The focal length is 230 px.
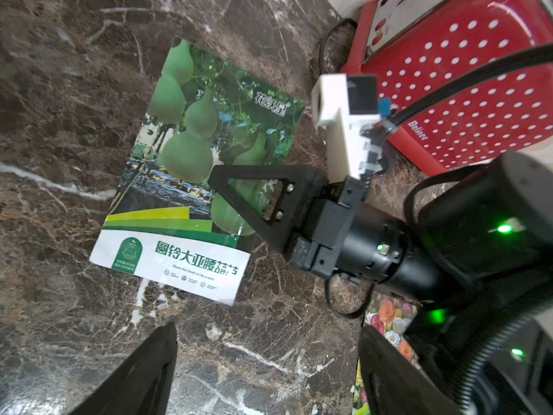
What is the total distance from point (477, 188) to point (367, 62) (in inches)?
9.72

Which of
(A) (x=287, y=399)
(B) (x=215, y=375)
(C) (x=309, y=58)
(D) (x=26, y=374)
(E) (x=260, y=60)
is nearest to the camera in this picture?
(D) (x=26, y=374)

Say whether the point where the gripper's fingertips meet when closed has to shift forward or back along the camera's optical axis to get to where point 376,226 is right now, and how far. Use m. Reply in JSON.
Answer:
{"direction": "forward", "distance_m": 0.081}

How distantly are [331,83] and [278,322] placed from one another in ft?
0.719

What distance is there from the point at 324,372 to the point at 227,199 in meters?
0.228

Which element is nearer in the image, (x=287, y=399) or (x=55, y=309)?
(x=55, y=309)

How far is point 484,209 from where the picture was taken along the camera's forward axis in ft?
0.448

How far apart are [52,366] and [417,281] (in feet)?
0.877

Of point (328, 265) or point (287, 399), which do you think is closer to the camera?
point (328, 265)

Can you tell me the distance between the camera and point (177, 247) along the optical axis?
20.2cm

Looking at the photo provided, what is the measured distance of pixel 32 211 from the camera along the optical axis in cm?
15.6

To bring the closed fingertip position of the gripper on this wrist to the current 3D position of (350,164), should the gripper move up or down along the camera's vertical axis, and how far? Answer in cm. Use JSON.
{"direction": "up", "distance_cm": 7.9}

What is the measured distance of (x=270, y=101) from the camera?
284mm

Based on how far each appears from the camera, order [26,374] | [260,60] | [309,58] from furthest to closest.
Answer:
[309,58]
[260,60]
[26,374]

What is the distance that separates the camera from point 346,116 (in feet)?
0.576

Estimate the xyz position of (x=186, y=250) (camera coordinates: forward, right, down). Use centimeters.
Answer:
(20.6, -8.2, 3.7)

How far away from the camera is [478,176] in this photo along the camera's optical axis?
0.144m

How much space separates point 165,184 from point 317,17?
13.20 inches

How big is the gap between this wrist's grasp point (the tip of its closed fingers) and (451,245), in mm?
132

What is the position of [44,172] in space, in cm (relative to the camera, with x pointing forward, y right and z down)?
(16.2, -17.2, -2.4)

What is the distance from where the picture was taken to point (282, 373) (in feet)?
0.806

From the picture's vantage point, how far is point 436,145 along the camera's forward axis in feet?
1.254

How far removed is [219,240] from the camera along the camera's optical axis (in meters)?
0.222

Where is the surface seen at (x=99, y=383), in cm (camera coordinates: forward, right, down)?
(16.5, -13.1, 12.2)

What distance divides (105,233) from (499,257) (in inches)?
10.44

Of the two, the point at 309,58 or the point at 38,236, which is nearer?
the point at 38,236

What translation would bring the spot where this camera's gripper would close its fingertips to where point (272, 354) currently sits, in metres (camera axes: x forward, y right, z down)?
(0.147, 0.000, 0.093)
